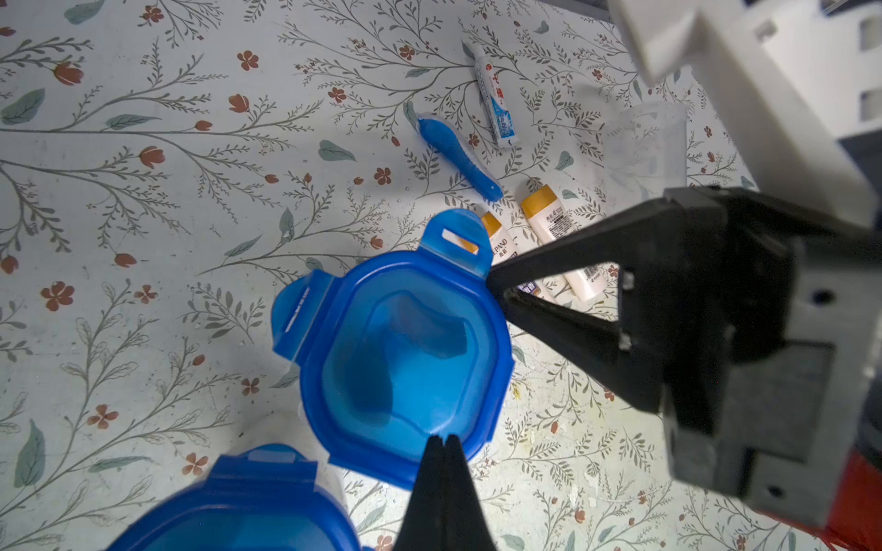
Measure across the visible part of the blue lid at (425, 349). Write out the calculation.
Actual size ≈ 7.9 cm
Endpoints: (303, 405), (503, 315)
Size in the image = √((503 − 303)² + (405 − 315)²) = 219 px
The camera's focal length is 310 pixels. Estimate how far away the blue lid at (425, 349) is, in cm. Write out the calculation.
Depth = focal length × actual size ÷ size in the image = 310 × 7.9 ÷ 219 = 11.2 cm
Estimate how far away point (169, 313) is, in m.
0.22
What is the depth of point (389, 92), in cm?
30.2
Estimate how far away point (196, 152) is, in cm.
23.8
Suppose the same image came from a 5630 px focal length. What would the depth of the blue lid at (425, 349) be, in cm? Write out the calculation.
Depth = focal length × actual size ÷ size in the image = 5630 × 7.9 ÷ 219 = 203.1 cm
